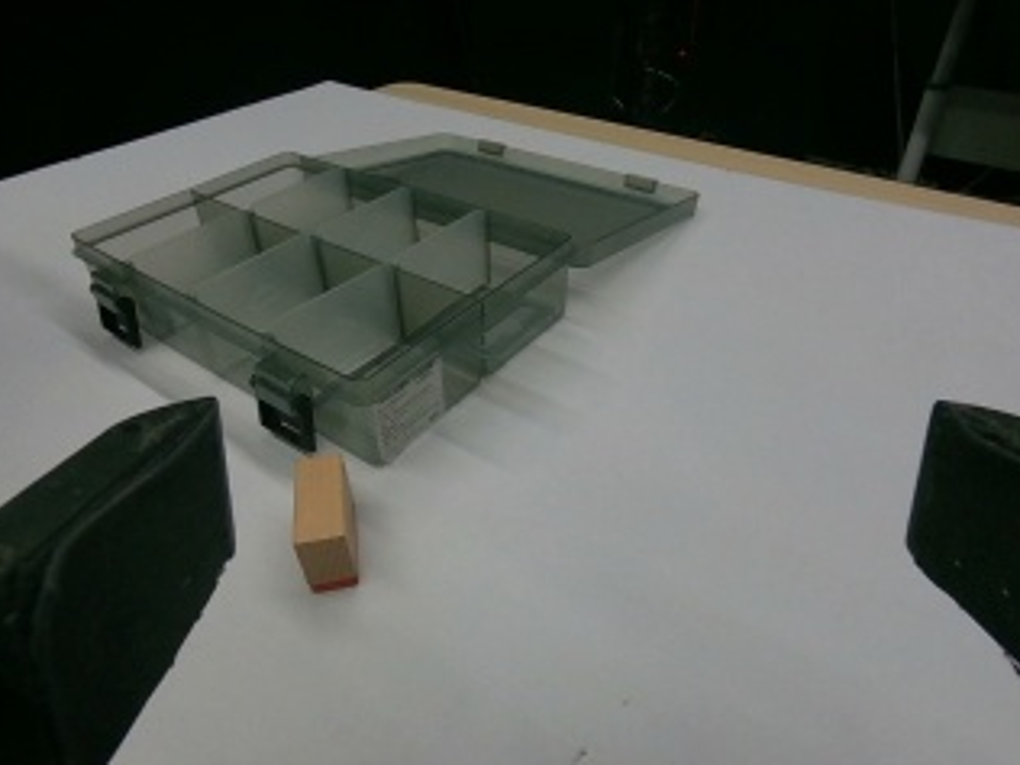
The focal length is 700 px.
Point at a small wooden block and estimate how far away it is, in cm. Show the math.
Location: (324, 505)
Edge pixels: (326, 456), (326, 589)
Size in pixels = 589 − 456 = 133 px
True size ≈ 4.0 cm
Distance from the camera = focal length × true size ÷ size in pixels = 700 × 4.0 ÷ 133 = 21.1 cm
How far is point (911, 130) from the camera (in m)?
1.554
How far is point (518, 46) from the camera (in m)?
1.801
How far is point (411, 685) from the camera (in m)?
0.190
